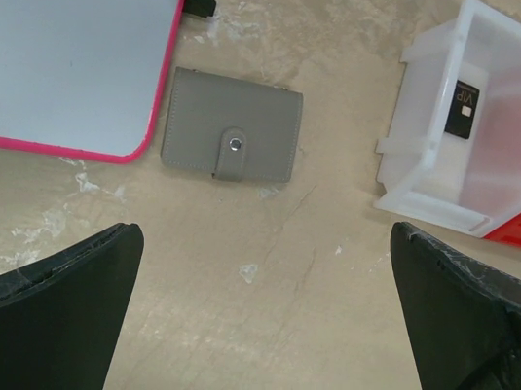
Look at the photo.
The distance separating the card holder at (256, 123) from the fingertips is 19.4 cm.
